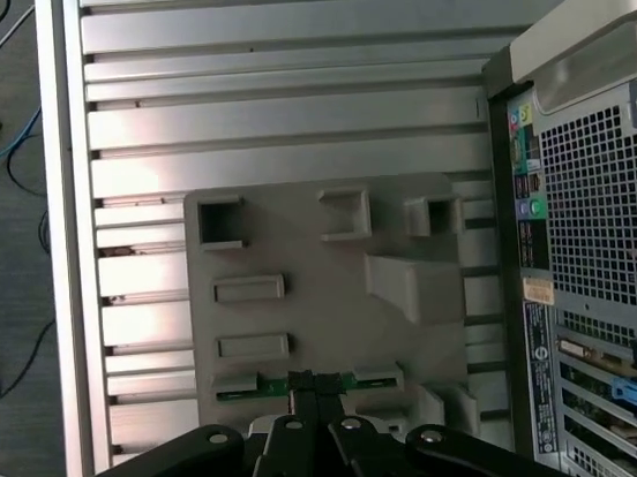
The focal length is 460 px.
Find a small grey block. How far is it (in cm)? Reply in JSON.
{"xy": [255, 347], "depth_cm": 35.2}
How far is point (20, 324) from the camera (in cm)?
117.3
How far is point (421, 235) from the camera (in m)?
0.339
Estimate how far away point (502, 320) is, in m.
0.370
